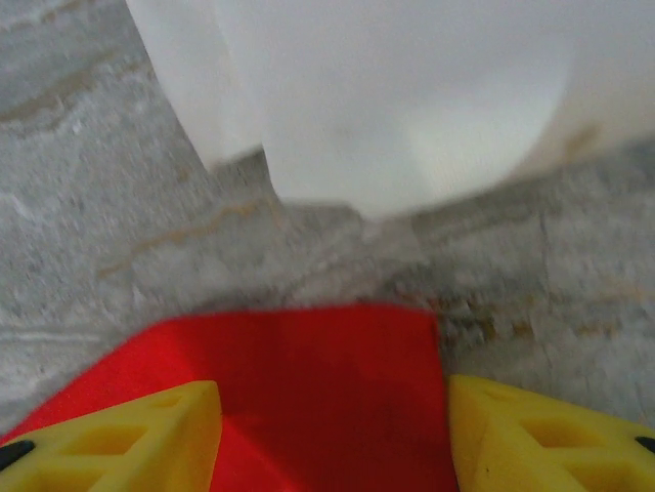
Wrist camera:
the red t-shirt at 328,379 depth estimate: 95 mm
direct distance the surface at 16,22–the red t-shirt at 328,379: 143 mm
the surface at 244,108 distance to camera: 83 mm
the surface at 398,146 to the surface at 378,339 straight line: 47 mm
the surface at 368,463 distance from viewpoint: 92 mm
